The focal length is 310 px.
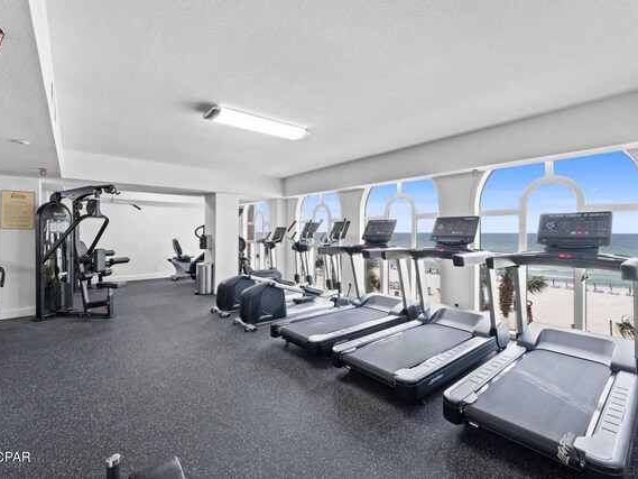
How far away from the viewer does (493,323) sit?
11.3 ft

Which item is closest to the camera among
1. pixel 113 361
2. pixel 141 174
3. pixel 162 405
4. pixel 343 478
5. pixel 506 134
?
pixel 343 478

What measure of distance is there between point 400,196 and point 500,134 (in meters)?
1.88

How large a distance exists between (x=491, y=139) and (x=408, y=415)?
3.46 m

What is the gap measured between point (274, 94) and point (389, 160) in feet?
9.29

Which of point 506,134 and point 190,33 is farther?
point 506,134

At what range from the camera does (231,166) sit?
623 cm

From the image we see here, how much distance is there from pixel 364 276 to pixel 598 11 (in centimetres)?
526

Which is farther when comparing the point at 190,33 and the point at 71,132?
the point at 71,132

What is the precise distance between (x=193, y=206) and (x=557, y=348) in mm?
9324

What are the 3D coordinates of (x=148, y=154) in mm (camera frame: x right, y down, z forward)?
(-2887, -1438, 5112)

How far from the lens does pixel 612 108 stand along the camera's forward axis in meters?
3.16

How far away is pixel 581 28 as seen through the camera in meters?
2.10

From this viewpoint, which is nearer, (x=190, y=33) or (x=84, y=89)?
(x=190, y=33)

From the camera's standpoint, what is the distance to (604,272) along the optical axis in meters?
2.84

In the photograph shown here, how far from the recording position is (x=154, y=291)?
7051 millimetres

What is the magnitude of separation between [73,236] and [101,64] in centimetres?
393

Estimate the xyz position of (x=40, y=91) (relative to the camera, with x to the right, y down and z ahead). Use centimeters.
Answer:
(-188, -100, 201)

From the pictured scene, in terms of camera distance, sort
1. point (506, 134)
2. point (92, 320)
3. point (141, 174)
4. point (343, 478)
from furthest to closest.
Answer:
point (141, 174) > point (92, 320) > point (506, 134) > point (343, 478)

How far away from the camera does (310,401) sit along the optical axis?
254 centimetres

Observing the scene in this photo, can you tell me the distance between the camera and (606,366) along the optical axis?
2694mm

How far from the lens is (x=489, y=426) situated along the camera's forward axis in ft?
6.51

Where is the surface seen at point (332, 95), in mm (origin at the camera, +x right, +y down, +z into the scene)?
(127, -1418, 3065)
